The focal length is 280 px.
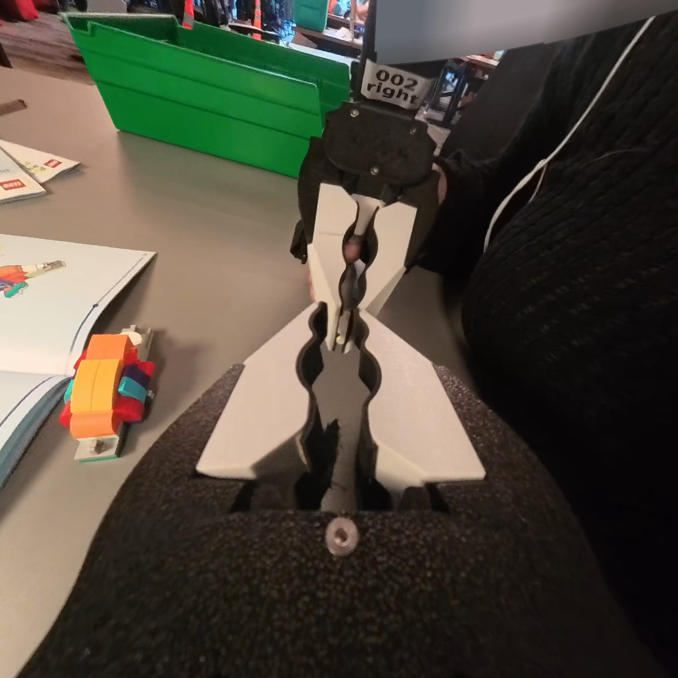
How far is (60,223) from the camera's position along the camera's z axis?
0.799 feet

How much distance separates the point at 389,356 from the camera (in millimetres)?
100

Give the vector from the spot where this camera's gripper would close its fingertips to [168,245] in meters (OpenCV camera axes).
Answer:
(-0.151, -0.067, 0.098)

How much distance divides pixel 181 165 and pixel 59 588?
1.319ft

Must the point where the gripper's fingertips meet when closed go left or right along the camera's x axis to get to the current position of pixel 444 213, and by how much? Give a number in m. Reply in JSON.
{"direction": "right", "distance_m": 0.105}

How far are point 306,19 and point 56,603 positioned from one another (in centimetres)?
418.6

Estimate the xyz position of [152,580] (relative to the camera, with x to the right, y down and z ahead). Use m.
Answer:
(-0.029, 0.038, 0.044)

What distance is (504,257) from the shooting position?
19.5 cm

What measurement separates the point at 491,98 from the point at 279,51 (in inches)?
31.00

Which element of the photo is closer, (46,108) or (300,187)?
(300,187)

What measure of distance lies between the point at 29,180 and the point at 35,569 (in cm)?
32.9

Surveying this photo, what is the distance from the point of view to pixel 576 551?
0.169 feet

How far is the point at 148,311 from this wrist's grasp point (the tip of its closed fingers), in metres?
0.14

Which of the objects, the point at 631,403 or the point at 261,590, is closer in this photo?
the point at 261,590

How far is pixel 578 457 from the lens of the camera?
0.13 metres

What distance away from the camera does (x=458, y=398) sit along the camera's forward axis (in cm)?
8.3

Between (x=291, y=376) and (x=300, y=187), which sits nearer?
(x=291, y=376)

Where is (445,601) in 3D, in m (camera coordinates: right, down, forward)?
(0.016, 0.039, 0.043)

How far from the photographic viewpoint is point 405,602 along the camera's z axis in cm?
4.3

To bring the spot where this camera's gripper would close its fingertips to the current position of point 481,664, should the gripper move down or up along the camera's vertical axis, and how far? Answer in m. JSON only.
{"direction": "down", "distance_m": 0.058}

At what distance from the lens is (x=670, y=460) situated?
0.10 meters

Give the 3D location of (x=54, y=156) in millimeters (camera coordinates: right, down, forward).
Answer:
(-300, -192, 301)

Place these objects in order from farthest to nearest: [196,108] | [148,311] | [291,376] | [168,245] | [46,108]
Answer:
1. [46,108]
2. [196,108]
3. [168,245]
4. [148,311]
5. [291,376]

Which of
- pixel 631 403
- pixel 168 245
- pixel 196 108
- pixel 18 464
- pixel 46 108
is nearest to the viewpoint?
pixel 631 403

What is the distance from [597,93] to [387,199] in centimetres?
15.0

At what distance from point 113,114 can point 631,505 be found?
1.972ft

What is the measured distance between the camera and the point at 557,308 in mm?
147
